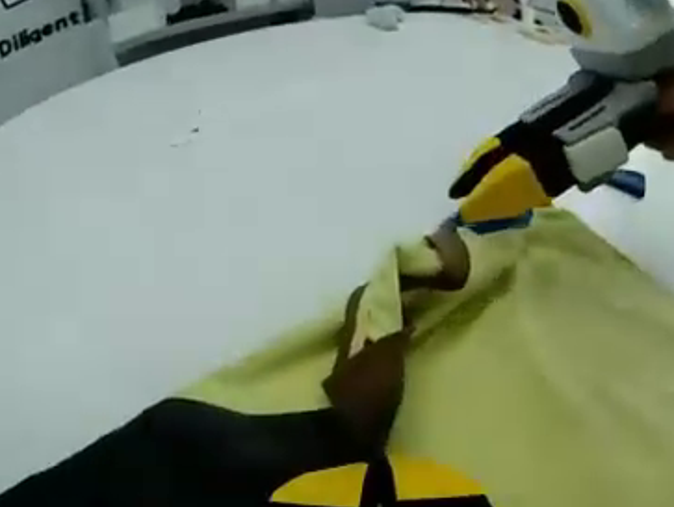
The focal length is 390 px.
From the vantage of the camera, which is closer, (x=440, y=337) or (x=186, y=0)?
(x=440, y=337)

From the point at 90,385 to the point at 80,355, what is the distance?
0.024 m

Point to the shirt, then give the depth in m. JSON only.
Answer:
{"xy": [589, 379], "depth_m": 0.174}

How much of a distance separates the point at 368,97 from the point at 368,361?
1.284 ft

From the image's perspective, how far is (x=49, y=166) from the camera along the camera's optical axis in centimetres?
39.0

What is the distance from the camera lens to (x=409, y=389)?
17.6 cm

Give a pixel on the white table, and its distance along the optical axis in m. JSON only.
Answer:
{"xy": [218, 175], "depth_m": 0.332}

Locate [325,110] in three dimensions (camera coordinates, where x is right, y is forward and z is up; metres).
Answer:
(-0.014, 0.441, 0.167)

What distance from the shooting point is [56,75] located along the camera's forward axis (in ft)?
2.418

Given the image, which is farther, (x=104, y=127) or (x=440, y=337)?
(x=104, y=127)

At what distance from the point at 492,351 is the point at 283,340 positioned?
10.9 centimetres

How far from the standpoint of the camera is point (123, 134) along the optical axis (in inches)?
16.92

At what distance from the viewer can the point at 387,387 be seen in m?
0.163

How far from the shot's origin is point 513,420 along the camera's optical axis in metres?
0.162

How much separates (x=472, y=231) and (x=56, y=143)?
1.802 ft

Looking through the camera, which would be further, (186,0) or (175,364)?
(186,0)

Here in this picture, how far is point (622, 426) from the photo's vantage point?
0.151 m

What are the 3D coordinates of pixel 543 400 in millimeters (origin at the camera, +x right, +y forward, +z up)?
(103, 168, -72)

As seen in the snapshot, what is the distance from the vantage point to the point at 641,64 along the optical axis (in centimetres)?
14.4
